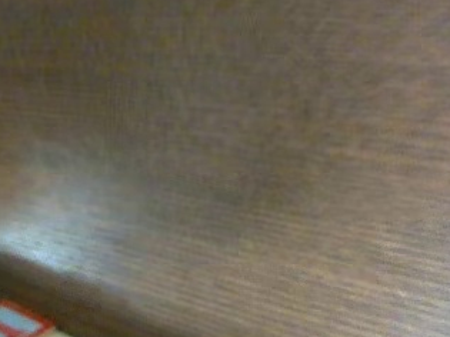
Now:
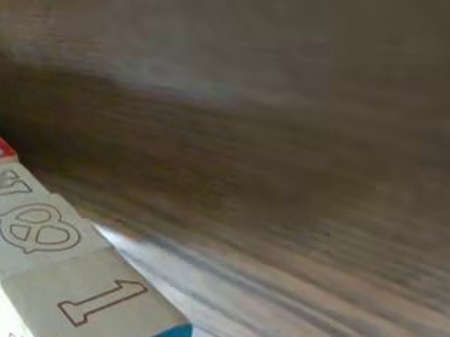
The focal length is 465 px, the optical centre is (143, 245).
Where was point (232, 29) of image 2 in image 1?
[77, 177]
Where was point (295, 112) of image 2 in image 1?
[119, 231]
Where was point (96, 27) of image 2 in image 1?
out of view
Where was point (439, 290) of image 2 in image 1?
out of view
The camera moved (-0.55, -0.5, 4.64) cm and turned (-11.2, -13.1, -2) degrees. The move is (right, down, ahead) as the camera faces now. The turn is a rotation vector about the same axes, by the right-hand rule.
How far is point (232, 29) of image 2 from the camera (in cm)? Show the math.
Same point in image 1: (77, 177)
Lens distortion: small
Without the rotation = (77, 177) rotated by (11.2, 13.1, 2) degrees = (188, 80)
Shift in y = 80 - 29 = 51 px
Pixels from centre = 80 - 245 = -165 px
Depth = (focal length · move down - pixels from centre · move ahead) / shift = (465 · (-0.5) - (-165) · 4.64) / 51 = (-232.5 - (-765.6)) / 51 = 533.1 / 51 = 10.5 cm
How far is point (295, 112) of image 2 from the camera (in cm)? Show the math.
Same point in image 1: (119, 231)
Lens distortion: small
Without the rotation = (119, 231) rotated by (11.2, 13.1, 2) degrees = (229, 138)
Shift in x = 229 - 295 = -66 px
Pixels from centre = 229 - 143 = 86 px
Depth = (focal length · move right - pixels from centre · move ahead) / shift = (465 · (-0.55) - 86 · 4.64) / (-66) = (-255.75 - 399.04) / (-66) = -654.79 / (-66) = 9.9 cm
